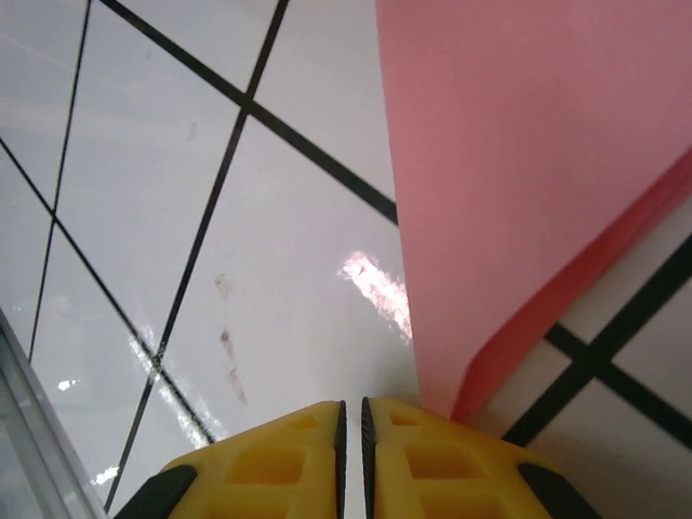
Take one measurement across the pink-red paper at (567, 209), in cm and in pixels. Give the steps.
Actual span ≈ 4.6 cm
Opposite edges: (398, 209), (669, 209)
Apparent span = 669 − 398 = 271 px
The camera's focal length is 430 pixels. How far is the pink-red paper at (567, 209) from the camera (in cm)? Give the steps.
Distance = focal length × actual span / apparent span = 430 × 4.6 / 271 = 7.3 cm
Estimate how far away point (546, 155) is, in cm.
7.2
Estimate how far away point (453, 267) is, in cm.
8.4
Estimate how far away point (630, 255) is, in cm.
6.6
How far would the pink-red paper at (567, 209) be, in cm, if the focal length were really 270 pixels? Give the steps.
Distance = focal length × actual span / apparent span = 270 × 4.6 / 271 = 4.6 cm
